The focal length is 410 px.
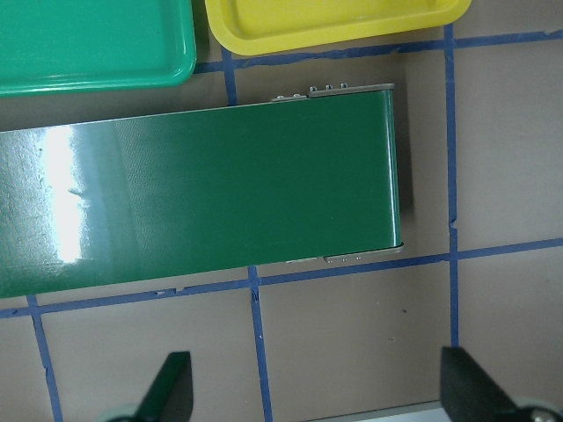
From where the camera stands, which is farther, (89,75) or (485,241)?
(485,241)

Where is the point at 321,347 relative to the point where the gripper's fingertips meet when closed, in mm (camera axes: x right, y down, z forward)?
(34, 108, 335)

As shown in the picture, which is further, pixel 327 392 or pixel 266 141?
pixel 327 392

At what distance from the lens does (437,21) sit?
0.402 meters

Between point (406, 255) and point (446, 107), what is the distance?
0.172 meters

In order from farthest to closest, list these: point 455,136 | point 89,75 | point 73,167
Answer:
point 455,136 → point 89,75 → point 73,167

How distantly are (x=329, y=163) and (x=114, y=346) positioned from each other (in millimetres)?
324

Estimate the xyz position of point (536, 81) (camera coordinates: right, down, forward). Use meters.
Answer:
(0.281, -0.144, 0.453)

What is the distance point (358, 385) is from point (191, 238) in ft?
0.955

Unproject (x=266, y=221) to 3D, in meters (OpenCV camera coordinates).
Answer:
(-0.015, 0.009, 0.386)

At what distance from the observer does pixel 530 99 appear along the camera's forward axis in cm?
45.6

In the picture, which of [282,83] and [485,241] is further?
[485,241]

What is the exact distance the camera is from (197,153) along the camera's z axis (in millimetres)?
371

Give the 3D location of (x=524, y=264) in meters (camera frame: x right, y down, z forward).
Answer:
(0.293, 0.065, 0.496)

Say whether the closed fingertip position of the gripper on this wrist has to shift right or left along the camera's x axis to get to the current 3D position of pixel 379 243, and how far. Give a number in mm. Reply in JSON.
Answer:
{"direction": "right", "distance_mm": 82}

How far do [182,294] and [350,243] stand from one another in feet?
0.667

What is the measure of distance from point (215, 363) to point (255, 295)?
9.8 cm

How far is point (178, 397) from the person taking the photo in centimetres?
12.7

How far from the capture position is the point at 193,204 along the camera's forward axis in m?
0.378

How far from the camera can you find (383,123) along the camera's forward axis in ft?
1.242

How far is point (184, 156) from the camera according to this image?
1.215ft

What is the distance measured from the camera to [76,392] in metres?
0.479

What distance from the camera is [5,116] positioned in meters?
0.415

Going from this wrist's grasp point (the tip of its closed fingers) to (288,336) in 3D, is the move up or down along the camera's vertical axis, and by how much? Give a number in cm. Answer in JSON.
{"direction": "down", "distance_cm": 9.2}

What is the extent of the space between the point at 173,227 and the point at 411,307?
298 millimetres

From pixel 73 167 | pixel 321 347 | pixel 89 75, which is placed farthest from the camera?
pixel 321 347

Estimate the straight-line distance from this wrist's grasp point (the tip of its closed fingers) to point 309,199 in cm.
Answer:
23.7
